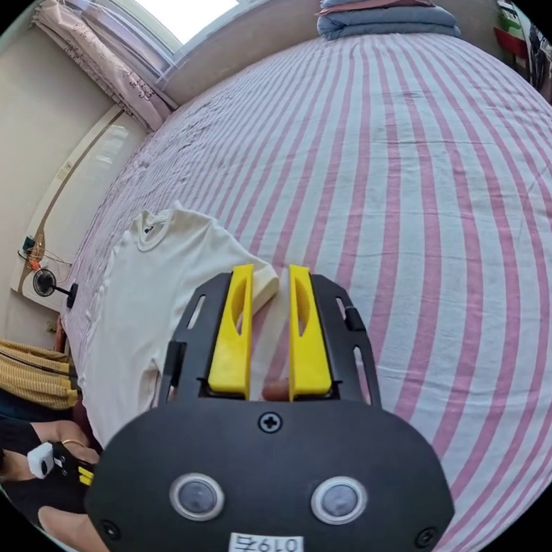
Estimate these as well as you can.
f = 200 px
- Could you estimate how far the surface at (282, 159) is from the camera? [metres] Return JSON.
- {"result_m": 0.312}
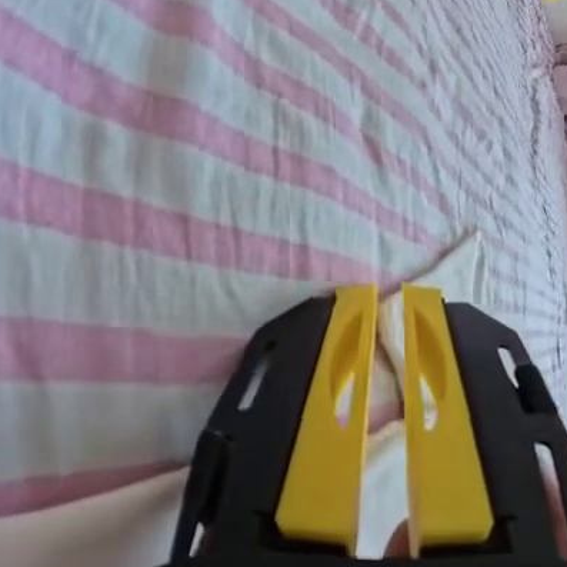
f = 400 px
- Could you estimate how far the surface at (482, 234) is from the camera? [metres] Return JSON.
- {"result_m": 0.408}
